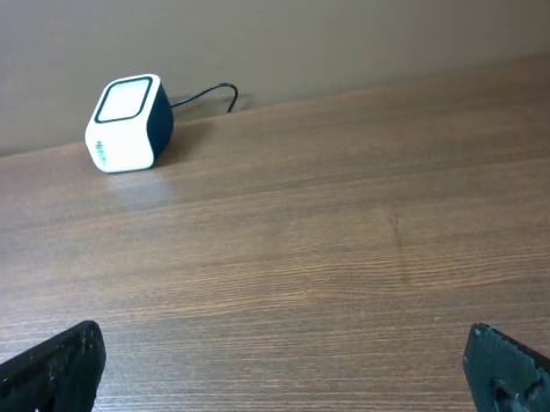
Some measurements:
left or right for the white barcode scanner left
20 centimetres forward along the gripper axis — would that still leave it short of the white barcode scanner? yep
